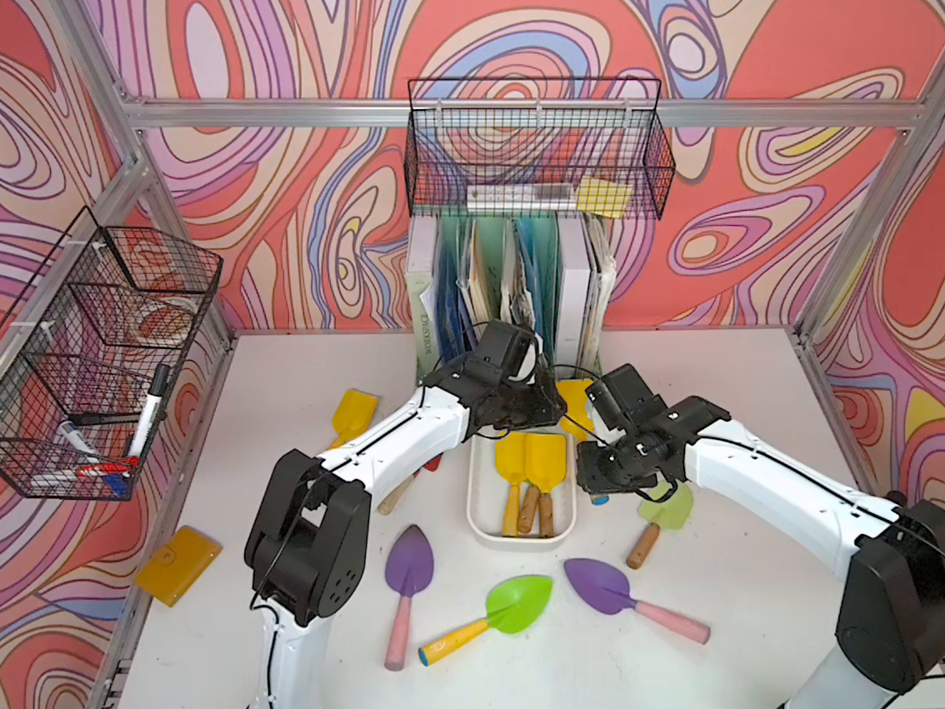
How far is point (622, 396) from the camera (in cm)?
68.9
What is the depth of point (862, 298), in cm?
109.9
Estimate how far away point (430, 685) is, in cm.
81.2
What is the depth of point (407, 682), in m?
0.82
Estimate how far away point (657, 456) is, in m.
0.62
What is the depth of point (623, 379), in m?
0.70
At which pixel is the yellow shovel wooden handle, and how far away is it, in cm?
(547, 510), 95.8 cm
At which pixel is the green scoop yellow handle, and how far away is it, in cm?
(515, 603), 88.0 cm
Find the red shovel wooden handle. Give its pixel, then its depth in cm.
(387, 504), 94.4 cm
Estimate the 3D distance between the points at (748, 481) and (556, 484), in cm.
46.7
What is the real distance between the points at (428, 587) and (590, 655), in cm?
24.8
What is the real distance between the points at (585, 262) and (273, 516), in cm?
62.3
